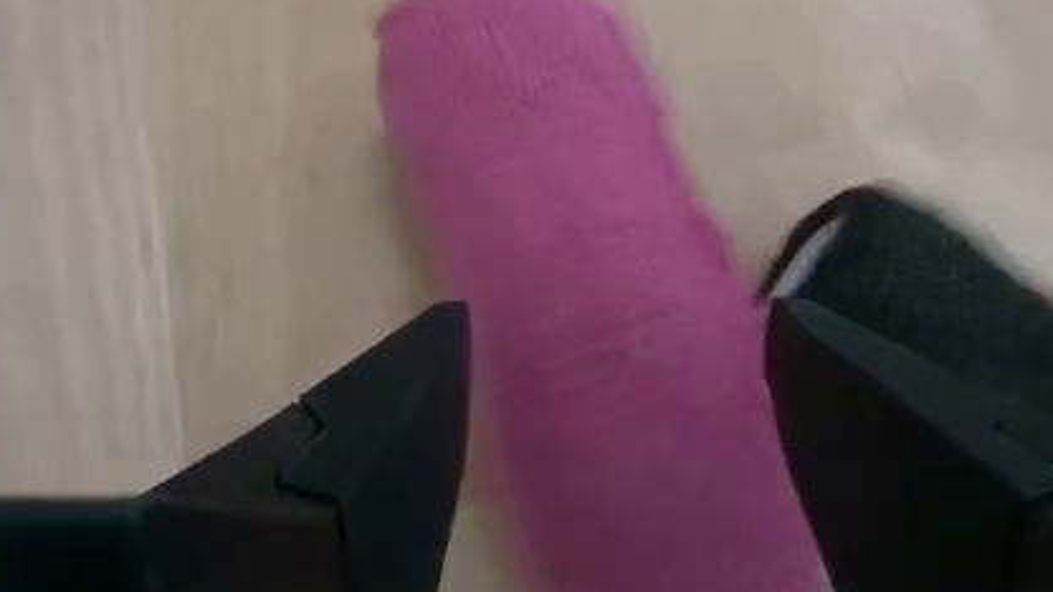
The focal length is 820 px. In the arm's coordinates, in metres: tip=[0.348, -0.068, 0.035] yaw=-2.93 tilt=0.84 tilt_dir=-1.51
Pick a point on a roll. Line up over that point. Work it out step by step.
Roll: pixel (560, 239)
Where the gripper would land: (602, 349)
Error right in the picture ≈ -0.006 m
Error up in the picture ≈ 0.017 m
Picture right, in the arm's axes = (cos(yaw), sin(yaw)) = (cos(-2.93), sin(-2.93)) = (-0.978, -0.210)
Picture up, in the arm's axes = (-sin(yaw), cos(yaw)) = (0.210, -0.978)
Move = error right × picture right + error up × picture up = -0.006 × (-0.978, -0.210) + 0.017 × (0.210, -0.978) = (0.009, -0.015) m
New position = tip + move = (0.348, -0.068) + (0.009, -0.015) = (0.357, -0.083) m
Distance to move = √(0.009² + (-0.015)²) = 0.017 m
Lined up before moving (within 0.02 m)? 0.017 < 0.02, so yes
